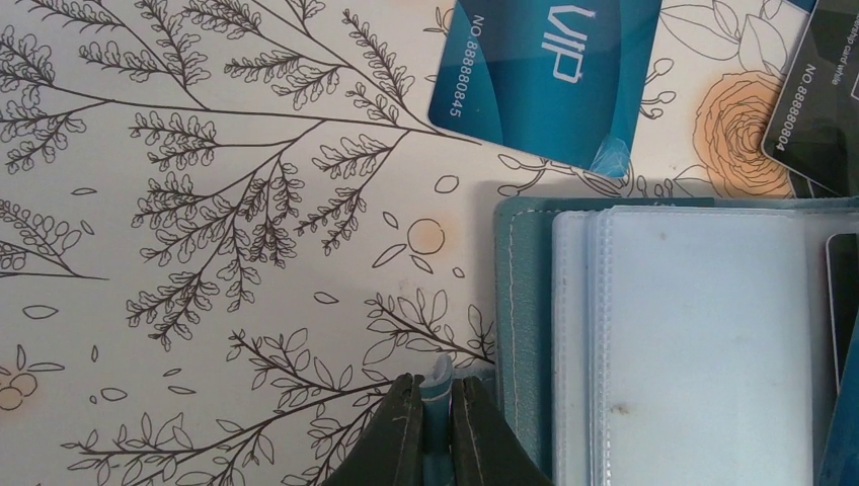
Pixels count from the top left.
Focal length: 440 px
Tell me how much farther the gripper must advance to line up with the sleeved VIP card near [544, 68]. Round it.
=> 0.05 metres
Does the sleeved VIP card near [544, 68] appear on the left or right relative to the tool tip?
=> right
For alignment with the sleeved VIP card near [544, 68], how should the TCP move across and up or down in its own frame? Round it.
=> 0.03 metres to the right, 0.06 metres up
